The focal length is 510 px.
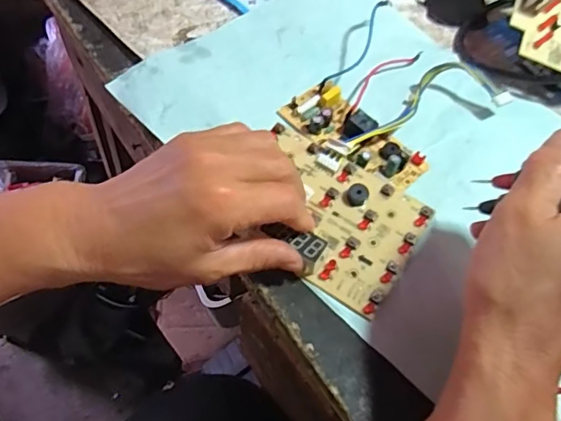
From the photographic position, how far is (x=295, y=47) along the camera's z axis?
0.430m

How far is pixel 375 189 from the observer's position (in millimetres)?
345

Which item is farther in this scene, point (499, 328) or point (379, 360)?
point (379, 360)

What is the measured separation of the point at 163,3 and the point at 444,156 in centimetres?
27.7

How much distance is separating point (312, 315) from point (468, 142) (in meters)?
0.188

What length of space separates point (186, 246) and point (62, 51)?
1.085m

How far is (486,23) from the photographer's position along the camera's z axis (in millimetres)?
477

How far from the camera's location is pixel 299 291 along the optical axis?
0.316m

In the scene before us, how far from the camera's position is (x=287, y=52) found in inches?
16.82

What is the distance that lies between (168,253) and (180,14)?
26.9 cm

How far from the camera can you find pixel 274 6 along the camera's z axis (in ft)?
1.493

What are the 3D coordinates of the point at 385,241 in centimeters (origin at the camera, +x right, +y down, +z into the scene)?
(6.8, 2.0, 32.9)

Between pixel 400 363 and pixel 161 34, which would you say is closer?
pixel 400 363

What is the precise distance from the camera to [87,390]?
1047 mm

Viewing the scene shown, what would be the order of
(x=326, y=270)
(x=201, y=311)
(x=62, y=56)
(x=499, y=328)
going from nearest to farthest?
(x=499, y=328) → (x=326, y=270) → (x=201, y=311) → (x=62, y=56)

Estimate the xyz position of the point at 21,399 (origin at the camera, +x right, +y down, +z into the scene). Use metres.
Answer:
(-0.518, 0.378, 1.018)

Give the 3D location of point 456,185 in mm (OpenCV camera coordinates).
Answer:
(127, -18, 370)

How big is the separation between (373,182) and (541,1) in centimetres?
20.8

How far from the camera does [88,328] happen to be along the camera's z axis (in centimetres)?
104.7

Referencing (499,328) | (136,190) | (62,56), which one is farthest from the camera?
(62,56)

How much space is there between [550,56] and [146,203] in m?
0.334

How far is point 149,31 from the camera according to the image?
43.1 centimetres

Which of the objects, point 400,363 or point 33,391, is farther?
point 33,391
